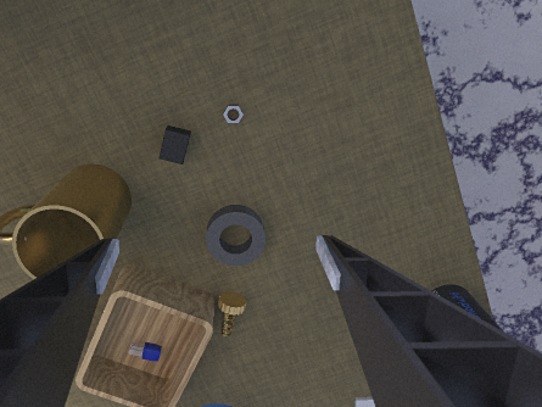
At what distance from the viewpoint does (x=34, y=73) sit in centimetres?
39.3

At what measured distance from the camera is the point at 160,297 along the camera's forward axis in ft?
1.455

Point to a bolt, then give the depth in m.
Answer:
(230,307), 0.469 m

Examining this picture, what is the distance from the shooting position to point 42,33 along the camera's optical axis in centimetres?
38.1

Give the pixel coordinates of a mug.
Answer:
(62,228)

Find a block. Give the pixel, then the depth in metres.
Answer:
(174, 144), 0.411 metres

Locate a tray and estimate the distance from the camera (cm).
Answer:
[144, 327], 49.9 cm

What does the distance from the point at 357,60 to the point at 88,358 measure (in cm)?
38.4

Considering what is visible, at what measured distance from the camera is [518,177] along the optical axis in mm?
1159

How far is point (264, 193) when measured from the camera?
45.7 cm

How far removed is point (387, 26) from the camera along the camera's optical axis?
410 mm

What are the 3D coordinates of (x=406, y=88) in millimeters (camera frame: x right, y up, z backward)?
(122, 105, -433)

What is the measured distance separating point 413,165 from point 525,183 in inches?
33.22

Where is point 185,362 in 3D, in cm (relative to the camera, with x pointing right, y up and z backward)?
(-9.0, -16.6, -48.6)

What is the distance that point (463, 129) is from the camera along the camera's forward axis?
1.101 metres

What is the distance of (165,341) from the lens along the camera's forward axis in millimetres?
508

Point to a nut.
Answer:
(233, 120)
